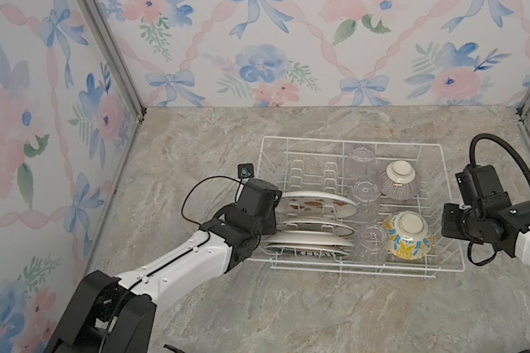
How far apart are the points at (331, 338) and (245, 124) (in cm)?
63.3
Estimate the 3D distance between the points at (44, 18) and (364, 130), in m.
0.813
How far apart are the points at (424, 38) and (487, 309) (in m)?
0.674
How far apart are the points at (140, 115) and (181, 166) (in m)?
0.277
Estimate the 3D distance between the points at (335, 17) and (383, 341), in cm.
76.1
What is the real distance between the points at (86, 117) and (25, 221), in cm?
32.2
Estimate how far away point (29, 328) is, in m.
0.776
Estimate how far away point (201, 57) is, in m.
1.118
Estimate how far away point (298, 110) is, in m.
1.227
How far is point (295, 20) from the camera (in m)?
1.034
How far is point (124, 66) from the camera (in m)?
1.126
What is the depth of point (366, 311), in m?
0.859
